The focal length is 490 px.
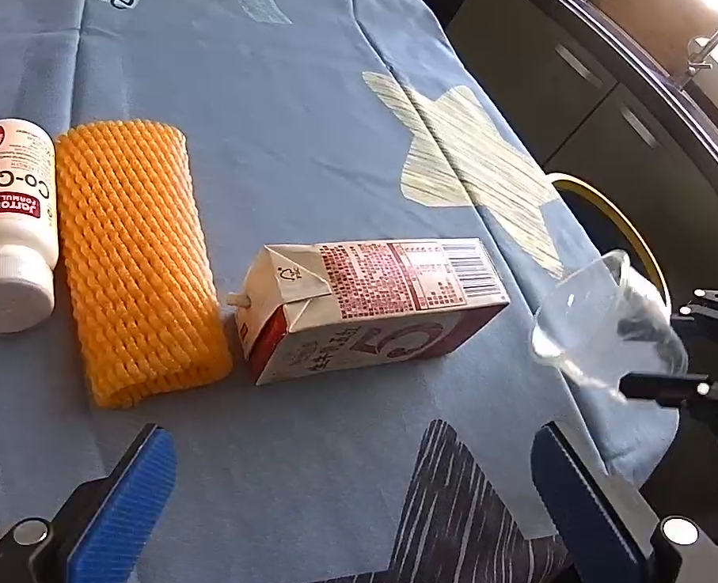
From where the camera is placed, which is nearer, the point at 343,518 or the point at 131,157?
the point at 343,518

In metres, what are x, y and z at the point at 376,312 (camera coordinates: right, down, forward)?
(0.006, 0.008, 0.179)

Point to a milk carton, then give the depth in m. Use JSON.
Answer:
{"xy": [369, 308], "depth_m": 0.178}

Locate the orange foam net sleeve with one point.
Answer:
(139, 265)

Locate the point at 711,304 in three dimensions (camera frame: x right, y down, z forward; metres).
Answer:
(0.239, 0.007, 0.268)

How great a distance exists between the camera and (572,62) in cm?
81.9

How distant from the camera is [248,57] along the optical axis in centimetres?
33.4

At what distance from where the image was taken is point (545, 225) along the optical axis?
381 millimetres

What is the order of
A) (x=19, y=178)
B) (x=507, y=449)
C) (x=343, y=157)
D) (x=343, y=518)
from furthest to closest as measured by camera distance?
(x=343, y=157) > (x=507, y=449) > (x=343, y=518) > (x=19, y=178)

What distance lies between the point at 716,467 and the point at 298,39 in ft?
3.604

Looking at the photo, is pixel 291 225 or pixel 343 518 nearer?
pixel 343 518

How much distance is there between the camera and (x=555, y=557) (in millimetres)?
213

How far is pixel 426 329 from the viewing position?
20.9cm

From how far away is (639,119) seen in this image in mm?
767

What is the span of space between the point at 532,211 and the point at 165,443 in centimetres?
35.3

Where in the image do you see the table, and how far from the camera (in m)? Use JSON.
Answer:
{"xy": [290, 43], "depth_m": 0.369}

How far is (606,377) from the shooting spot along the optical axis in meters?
0.247

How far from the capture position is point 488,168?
390mm

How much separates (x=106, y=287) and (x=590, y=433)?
0.918ft

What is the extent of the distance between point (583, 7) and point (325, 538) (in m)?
1.359
